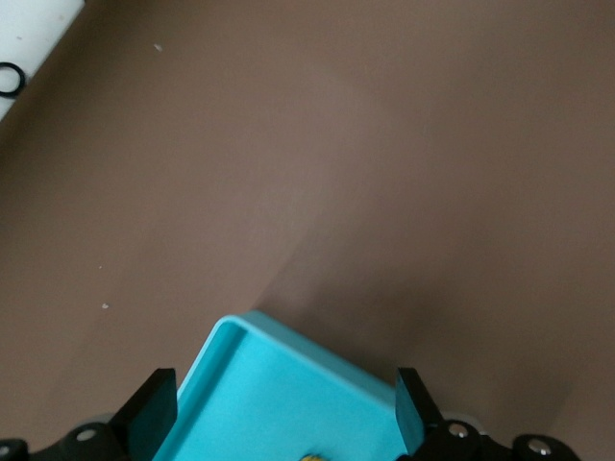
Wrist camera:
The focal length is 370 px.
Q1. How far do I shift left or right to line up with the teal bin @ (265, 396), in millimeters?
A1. Something like 38 mm to the left.

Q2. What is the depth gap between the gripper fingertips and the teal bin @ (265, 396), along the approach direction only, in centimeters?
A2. The teal bin @ (265, 396) is 22 cm ahead.

